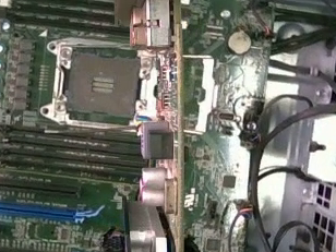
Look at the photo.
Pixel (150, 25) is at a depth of 4.9 inches.
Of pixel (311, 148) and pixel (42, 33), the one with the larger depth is pixel (42, 33).
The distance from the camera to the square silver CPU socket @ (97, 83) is 14.4 inches.
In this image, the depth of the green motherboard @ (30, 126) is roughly 14.3 inches.
